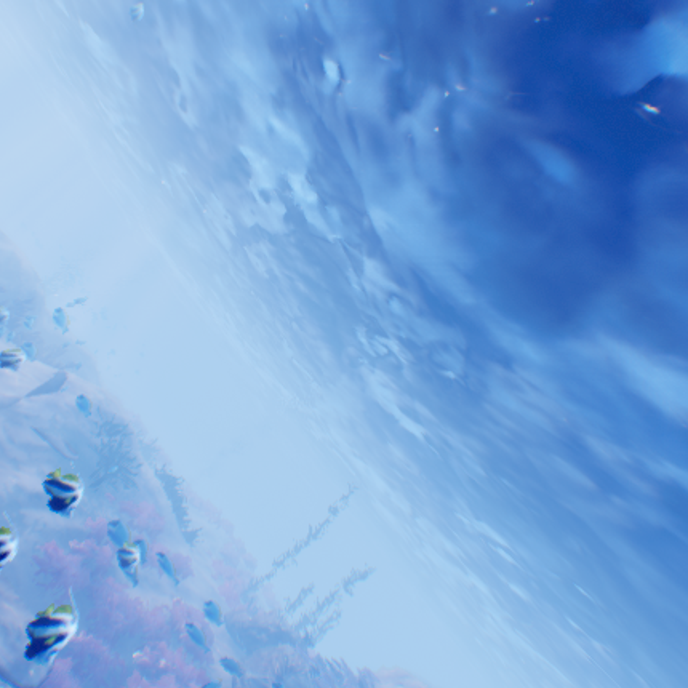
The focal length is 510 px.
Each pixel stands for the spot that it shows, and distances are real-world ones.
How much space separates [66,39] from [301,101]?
2784 cm

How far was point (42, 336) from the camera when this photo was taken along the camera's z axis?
24.7 meters

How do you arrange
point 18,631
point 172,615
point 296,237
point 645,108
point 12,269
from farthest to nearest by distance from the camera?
point 12,269, point 296,237, point 172,615, point 18,631, point 645,108

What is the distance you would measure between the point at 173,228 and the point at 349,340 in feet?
87.7

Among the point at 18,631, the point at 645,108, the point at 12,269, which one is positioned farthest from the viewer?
the point at 12,269

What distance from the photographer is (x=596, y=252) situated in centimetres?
906

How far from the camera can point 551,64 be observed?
23.8ft

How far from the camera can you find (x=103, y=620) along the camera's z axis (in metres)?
13.9

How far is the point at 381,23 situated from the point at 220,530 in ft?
102

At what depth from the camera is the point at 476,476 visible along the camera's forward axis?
21320 millimetres

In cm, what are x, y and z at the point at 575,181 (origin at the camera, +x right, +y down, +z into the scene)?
(360, -263, 836)

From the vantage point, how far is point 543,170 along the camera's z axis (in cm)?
867

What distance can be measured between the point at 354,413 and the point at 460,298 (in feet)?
62.3

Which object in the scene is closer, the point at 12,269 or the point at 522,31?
the point at 522,31

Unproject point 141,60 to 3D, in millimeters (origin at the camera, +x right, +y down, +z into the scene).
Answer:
(-9100, -12810, 20794)

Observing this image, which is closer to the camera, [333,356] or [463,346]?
[463,346]

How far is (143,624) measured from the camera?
15.5 metres

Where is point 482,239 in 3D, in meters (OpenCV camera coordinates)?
(2.87, -2.29, 11.11)

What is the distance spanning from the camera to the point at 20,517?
43.5 feet

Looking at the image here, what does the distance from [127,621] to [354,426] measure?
2057 centimetres

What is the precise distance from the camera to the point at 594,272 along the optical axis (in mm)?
9413

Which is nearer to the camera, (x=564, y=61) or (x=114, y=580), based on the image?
(x=564, y=61)

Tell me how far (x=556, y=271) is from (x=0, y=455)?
14813 mm
